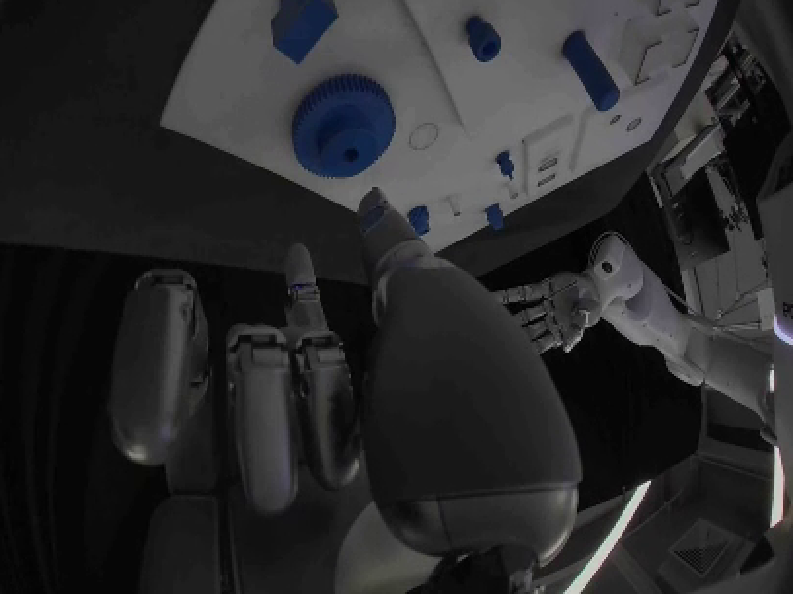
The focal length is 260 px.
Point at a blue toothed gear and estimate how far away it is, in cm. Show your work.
Position in the image: (343, 125)
Opposite edges: (343, 74), (343, 176)
Size in pixels = 176 - 74 = 102 px
Physical size: about 5.0 cm
Depth = focal length * physical size / size in pixels = 260 * 5.0 / 102 = 12.7 cm
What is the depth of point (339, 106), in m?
0.118
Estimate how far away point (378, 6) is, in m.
0.087
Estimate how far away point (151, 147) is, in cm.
11.2
